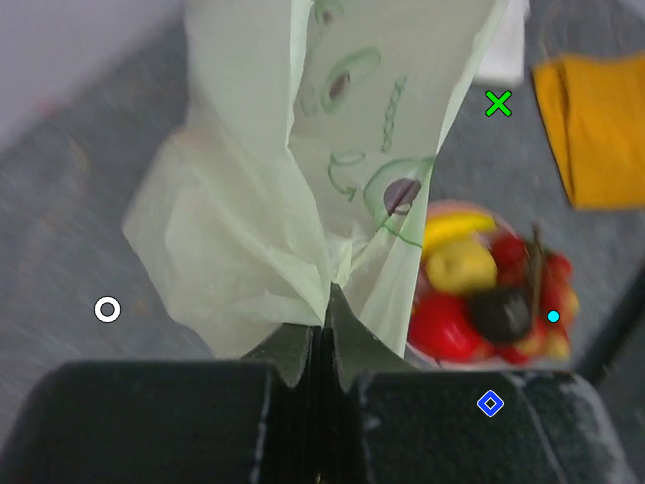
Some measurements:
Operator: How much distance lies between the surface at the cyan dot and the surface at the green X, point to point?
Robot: Looks like 31.4 centimetres.
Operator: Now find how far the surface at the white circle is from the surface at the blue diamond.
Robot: About 49.4 centimetres.
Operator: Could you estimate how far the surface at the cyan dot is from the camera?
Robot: Somewhere near 41.9 centimetres.
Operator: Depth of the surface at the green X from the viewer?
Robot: About 56.3 centimetres.
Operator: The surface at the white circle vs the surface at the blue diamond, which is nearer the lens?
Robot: The surface at the blue diamond, it seems.
